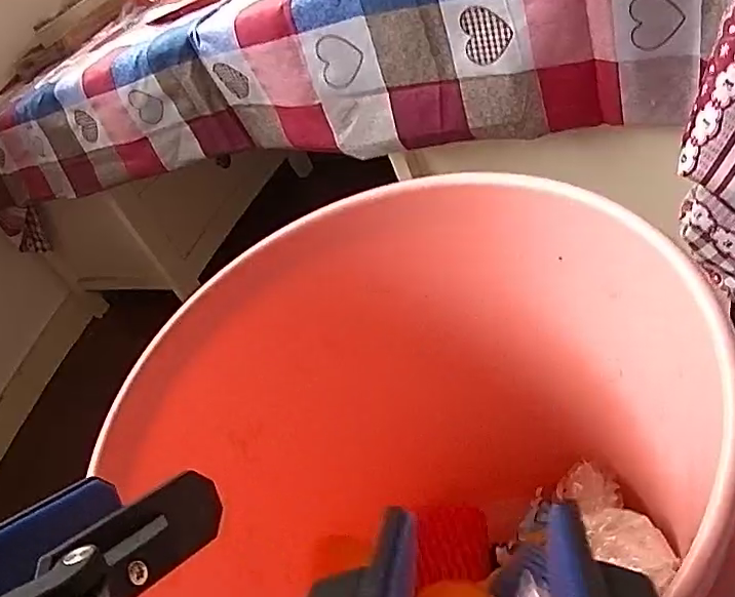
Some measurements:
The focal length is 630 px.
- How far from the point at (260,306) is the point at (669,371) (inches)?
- Best guess: 6.8 inches.
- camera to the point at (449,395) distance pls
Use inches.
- Roughly 12.4 inches from the viewpoint.
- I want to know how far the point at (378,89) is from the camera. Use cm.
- Roughly 60.9 centimeters.
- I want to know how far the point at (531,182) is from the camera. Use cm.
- The camera is 23.1 centimeters from the point at (531,182).
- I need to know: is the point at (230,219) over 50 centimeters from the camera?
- yes
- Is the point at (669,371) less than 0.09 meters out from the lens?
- no
